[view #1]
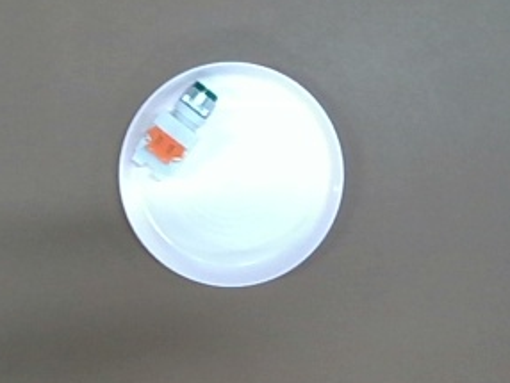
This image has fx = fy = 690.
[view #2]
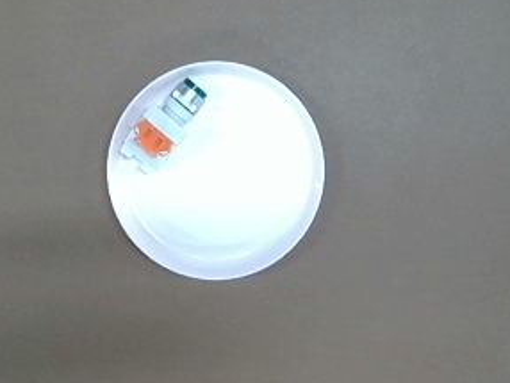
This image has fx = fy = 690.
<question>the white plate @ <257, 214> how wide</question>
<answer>0.184m</answer>
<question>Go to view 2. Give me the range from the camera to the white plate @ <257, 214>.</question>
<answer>0.602m</answer>
